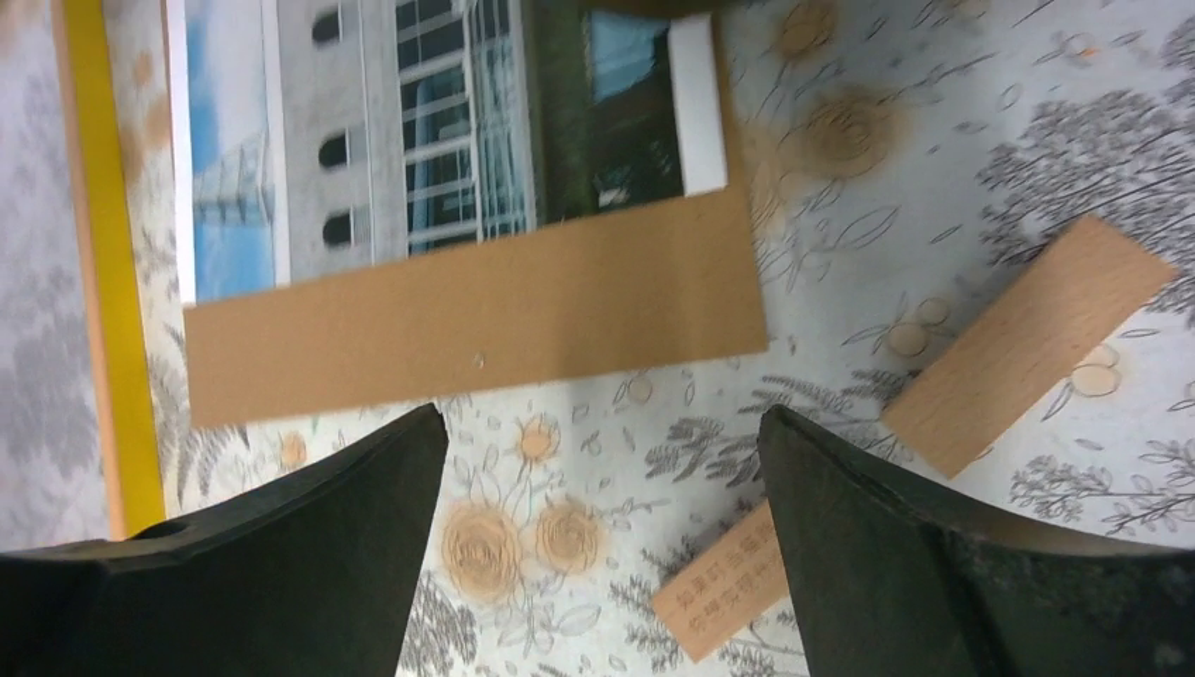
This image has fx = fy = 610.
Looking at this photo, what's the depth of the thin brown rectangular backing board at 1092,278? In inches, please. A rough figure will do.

6 in from the camera.

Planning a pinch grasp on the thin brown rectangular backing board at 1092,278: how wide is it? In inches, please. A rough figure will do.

I'd say 1 in.

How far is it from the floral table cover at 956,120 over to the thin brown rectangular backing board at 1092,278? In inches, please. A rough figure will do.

The distance is about 2 in.

